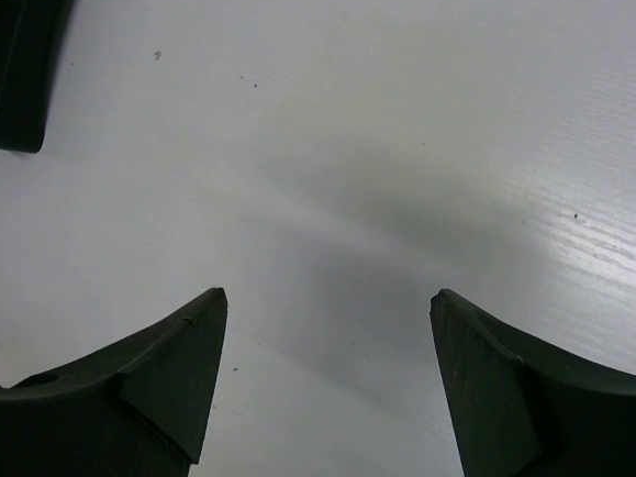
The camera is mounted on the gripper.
> In terms of depth, which comes first from the camera: pixel (1, 170) or pixel (378, 140)?
pixel (378, 140)
> am i right that pixel (37, 135) is further from camera than pixel (593, 377)
(yes/no)
yes
> Let me know the depth of pixel (98, 291). Answer in inches.
13.8 in
> Which one is closer to the lens, pixel (573, 329) or pixel (181, 295), in this image?
pixel (573, 329)
> Please estimate how far pixel (37, 135) lies from pixel (98, 291). Answer in inches.
5.7 in
